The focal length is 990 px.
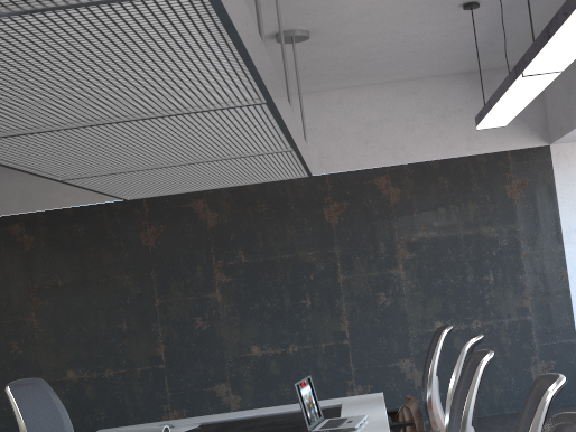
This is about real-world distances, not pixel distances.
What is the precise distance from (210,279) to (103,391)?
149 cm

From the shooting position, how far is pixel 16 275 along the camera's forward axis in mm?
9898

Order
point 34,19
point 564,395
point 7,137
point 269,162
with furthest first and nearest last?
point 564,395, point 269,162, point 7,137, point 34,19

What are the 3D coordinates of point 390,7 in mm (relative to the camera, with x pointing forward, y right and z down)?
(6840, 710, -1444)

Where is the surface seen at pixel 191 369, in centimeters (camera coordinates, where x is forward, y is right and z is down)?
(972, -93, 149)

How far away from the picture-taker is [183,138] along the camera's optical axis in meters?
4.77

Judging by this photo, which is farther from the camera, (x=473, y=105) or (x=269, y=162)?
(x=473, y=105)

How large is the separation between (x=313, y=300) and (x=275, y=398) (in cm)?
102

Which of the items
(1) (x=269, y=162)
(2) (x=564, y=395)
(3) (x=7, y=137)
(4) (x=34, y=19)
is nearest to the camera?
(4) (x=34, y=19)

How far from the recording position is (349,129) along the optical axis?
973cm

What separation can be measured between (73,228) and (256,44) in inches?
268

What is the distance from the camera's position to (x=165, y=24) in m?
2.69

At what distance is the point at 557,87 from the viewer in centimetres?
894

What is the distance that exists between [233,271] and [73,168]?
14.7 feet

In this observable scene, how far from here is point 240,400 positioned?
968 cm

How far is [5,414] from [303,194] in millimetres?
3581

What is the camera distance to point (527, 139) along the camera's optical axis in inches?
378

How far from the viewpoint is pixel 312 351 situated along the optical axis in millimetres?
9649

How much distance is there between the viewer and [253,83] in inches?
143

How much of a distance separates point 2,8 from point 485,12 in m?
5.47

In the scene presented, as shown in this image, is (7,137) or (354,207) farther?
(354,207)

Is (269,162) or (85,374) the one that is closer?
(269,162)

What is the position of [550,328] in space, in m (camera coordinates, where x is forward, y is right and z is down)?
(9.49, 2.55, 1.10)
